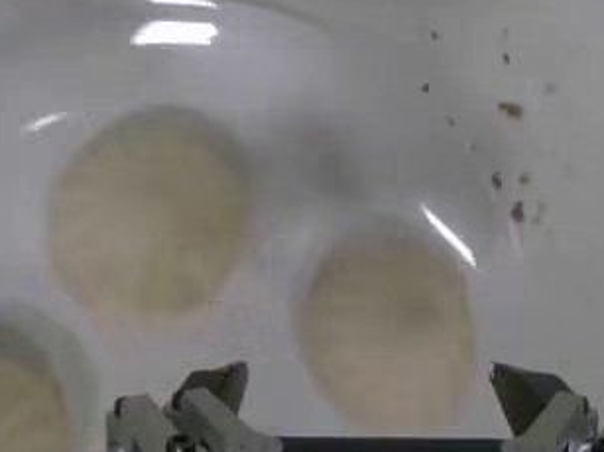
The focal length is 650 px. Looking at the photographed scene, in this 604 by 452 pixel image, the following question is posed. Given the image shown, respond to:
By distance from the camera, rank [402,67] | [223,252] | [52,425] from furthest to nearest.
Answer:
[402,67]
[223,252]
[52,425]

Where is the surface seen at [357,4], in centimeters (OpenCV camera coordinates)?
(2.9, -11.6, 34.0)

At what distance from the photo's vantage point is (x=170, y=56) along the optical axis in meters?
0.290

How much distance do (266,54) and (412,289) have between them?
0.130 metres

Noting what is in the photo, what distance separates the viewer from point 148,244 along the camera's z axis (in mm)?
285

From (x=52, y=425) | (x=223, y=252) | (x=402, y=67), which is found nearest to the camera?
(x=52, y=425)

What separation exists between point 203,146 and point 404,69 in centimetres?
11.8

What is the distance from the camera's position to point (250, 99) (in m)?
0.301

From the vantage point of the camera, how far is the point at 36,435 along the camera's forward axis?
10.27 inches

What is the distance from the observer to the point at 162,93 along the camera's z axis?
0.291 meters

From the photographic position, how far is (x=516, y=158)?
0.354 metres

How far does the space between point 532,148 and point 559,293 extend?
0.269ft

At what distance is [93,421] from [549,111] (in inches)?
11.23

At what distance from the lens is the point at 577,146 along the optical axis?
0.366 meters

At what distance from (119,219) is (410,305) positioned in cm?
13.9

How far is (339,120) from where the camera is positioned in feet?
1.014

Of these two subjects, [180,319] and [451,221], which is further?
[451,221]

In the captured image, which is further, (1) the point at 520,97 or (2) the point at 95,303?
(1) the point at 520,97

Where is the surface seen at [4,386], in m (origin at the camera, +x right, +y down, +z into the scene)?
(-0.115, 0.062, 0.260)

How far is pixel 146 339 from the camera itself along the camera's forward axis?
280 mm

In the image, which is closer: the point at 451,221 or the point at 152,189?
the point at 152,189

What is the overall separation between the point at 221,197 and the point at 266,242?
1.13 inches

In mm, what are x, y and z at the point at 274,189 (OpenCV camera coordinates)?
(-12, -17, 303)
